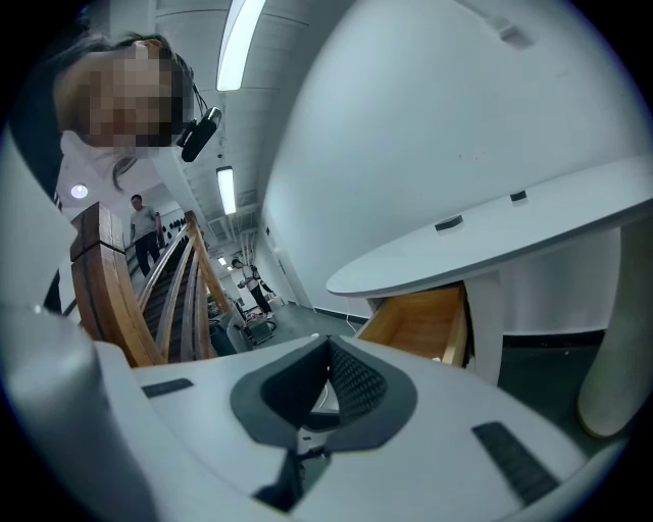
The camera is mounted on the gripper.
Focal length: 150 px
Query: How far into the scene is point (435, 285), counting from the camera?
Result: approximately 0.6 feet
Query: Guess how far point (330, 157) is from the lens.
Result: approximately 3.4 feet
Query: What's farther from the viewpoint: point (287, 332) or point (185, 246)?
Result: point (287, 332)
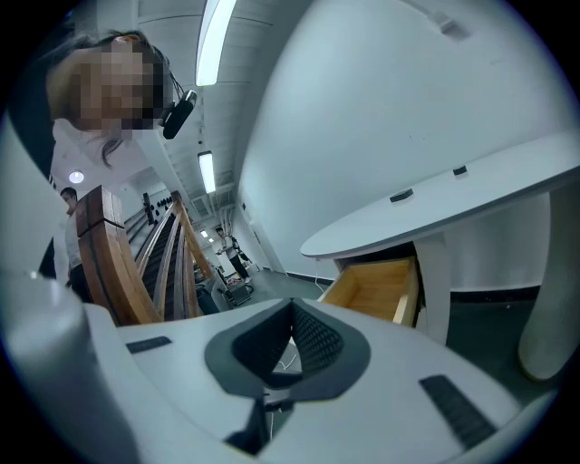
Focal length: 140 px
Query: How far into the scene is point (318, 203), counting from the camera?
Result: approximately 4.0 feet
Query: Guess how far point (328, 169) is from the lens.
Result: approximately 3.2 feet
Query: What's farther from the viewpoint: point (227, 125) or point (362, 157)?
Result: point (227, 125)
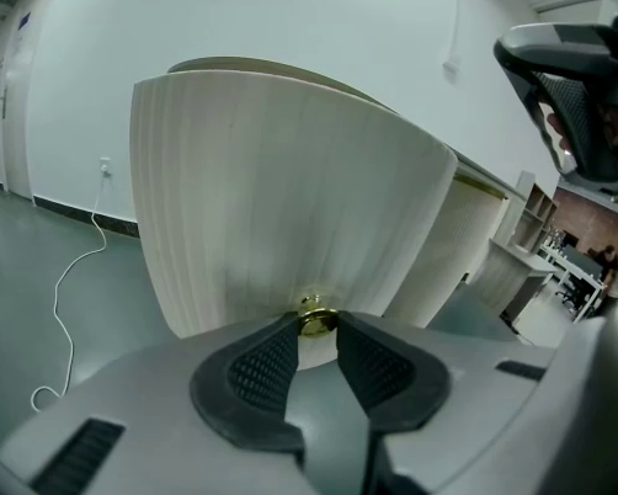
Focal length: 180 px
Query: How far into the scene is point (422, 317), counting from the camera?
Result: approximately 2.4 feet
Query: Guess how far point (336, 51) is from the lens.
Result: approximately 1.8 feet
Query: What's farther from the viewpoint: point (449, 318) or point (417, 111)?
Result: point (449, 318)
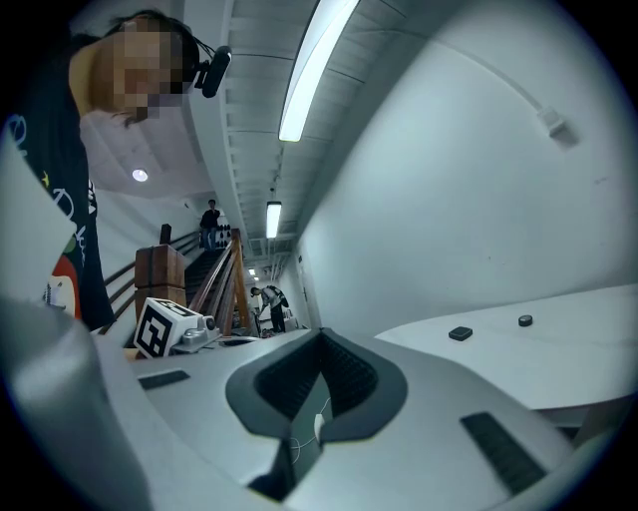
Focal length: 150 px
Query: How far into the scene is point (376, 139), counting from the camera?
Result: approximately 3.2 feet
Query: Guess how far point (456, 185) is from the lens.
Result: approximately 1.8 feet
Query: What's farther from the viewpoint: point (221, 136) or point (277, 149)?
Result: point (277, 149)
